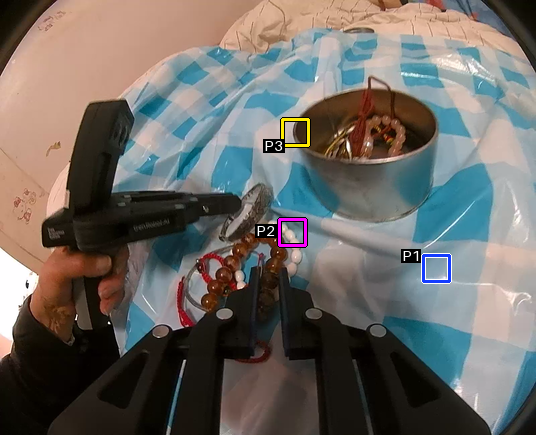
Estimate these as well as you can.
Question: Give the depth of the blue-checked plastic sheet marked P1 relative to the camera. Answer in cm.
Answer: 9

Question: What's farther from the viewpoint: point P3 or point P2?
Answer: point P2

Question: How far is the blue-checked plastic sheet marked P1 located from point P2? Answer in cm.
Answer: 10

